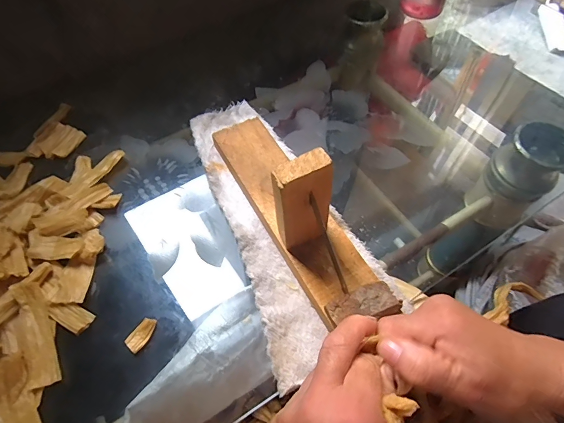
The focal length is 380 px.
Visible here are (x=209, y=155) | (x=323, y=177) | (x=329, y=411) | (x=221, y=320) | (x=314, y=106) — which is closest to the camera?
(x=329, y=411)

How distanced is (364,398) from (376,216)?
0.621 m

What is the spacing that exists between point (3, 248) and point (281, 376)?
0.951 feet

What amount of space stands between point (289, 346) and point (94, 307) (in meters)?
0.181

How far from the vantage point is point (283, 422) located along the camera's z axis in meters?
0.218

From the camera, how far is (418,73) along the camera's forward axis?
71.7 cm

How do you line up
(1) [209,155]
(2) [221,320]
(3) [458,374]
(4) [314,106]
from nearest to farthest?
(3) [458,374]
(2) [221,320]
(1) [209,155]
(4) [314,106]

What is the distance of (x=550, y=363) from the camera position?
0.797ft

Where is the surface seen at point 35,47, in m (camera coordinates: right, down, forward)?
(-0.303, -0.201, 0.456)

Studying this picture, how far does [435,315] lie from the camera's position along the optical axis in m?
0.249

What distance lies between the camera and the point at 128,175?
0.424 m

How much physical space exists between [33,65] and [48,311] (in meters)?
0.320

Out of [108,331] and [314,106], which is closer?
[108,331]

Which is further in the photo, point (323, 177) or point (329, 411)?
point (323, 177)

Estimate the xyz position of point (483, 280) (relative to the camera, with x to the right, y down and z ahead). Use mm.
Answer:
(352, 121, 666)

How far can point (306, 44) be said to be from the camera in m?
0.571

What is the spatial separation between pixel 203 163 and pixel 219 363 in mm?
218

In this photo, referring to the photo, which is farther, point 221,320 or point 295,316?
point 221,320

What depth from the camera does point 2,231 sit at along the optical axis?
36.3cm

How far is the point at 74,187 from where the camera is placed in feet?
1.336

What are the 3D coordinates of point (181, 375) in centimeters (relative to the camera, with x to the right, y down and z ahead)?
(-9.9, 16.2, 36.5)

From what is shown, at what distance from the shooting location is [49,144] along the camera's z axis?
17.43 inches

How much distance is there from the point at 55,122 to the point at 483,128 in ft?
2.603
